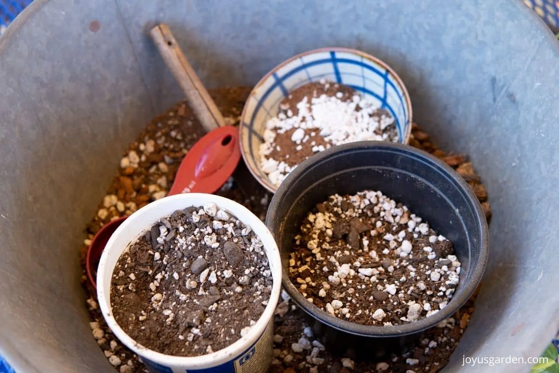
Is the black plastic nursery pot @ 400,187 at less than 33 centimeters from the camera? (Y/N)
N
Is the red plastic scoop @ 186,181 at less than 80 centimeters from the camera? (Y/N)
Y
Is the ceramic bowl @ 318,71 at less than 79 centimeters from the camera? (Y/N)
Y
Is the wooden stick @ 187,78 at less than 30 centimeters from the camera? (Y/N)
N
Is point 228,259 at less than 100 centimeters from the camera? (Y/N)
Y
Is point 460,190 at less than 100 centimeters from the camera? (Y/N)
Y
